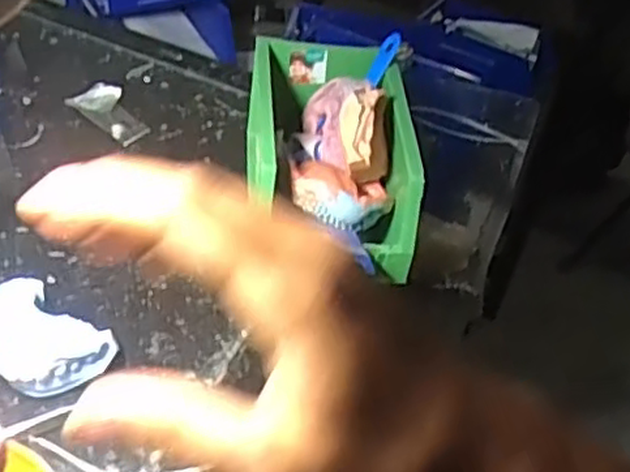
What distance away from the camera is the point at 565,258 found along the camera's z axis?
1.587 meters

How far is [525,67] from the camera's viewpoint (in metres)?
0.918

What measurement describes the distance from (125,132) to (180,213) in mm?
385

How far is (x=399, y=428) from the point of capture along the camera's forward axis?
23.2 centimetres

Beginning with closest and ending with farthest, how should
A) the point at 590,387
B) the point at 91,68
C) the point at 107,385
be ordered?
the point at 107,385 < the point at 91,68 < the point at 590,387

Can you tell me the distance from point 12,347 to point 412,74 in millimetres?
507

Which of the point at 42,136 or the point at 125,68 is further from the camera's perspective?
the point at 125,68

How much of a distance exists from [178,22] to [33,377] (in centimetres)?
60.8

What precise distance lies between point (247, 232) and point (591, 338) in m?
1.441

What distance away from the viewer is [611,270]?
1.532 m

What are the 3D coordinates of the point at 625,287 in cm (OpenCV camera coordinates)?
(60.9, 10.1, 151.4)

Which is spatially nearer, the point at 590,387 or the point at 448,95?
the point at 448,95

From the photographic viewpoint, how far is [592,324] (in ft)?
5.066

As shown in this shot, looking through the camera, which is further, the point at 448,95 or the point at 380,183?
the point at 448,95

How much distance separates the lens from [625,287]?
1514mm

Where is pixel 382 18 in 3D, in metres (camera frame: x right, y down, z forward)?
(0.084, -0.267, 0.950)

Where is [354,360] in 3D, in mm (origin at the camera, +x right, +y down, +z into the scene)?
(12, 37, 228)

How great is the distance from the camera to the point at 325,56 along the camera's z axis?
0.559 meters

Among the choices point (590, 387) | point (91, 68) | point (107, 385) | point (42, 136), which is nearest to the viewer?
point (107, 385)

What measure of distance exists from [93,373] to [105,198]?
0.709 feet

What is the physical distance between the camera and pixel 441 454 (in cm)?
23.8

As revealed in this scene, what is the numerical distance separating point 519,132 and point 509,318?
111.8cm

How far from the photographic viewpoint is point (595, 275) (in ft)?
5.069
